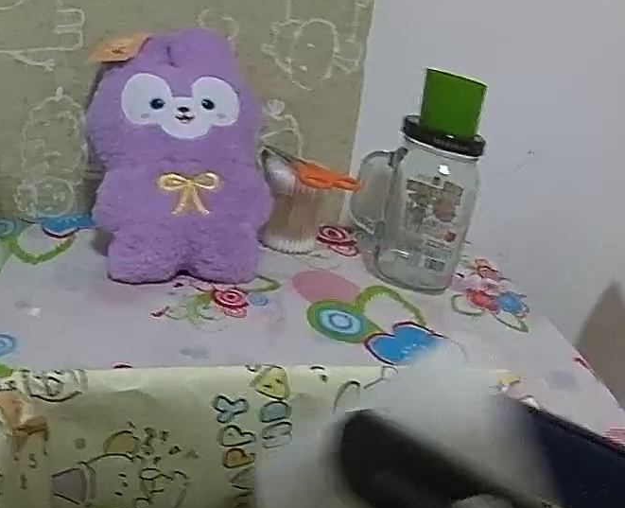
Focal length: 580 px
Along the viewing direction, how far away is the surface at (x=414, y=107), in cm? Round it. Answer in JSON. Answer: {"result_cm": 59}
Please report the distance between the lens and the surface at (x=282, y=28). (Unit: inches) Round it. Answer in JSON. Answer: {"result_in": 20}
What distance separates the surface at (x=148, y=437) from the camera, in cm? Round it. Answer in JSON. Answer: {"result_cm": 18}
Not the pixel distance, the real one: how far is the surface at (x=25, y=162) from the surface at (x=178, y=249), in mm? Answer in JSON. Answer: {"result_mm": 197}
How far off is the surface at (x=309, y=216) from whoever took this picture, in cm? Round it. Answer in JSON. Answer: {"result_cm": 52}
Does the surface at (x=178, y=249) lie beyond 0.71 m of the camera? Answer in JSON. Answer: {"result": false}
